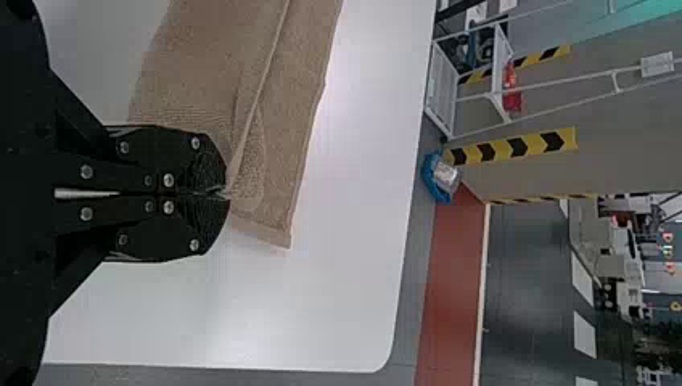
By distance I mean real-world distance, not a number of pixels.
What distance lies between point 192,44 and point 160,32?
3.1 cm

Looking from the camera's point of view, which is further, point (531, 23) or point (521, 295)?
point (521, 295)

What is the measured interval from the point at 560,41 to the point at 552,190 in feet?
3.259

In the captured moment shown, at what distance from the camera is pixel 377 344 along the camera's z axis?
0.458 m

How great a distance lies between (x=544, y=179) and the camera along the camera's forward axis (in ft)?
7.726

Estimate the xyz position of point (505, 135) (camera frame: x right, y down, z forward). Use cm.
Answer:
(100.0, -34.9, 218.0)

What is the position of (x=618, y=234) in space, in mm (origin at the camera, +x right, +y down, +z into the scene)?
(5151, 804, 6544)

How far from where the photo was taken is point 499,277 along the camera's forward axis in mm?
3104

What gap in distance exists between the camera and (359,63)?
1.599 ft

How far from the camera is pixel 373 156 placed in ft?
1.615

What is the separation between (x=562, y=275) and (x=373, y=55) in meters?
5.601

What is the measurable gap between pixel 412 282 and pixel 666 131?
147.9 centimetres

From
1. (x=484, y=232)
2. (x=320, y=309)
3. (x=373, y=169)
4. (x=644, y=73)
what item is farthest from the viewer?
(x=484, y=232)

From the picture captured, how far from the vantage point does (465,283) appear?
101.21 inches

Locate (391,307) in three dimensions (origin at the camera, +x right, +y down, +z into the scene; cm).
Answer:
(6.3, 16.3, 48.7)

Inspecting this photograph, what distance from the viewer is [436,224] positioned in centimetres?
231.0

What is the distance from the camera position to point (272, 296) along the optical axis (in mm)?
345

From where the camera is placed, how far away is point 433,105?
2.260 meters

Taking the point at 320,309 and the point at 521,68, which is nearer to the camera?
the point at 320,309

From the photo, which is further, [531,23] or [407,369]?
[531,23]

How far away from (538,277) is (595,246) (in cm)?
279.4

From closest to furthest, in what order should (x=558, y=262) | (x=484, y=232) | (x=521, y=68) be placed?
(x=521, y=68) → (x=484, y=232) → (x=558, y=262)

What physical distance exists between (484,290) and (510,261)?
2.383ft
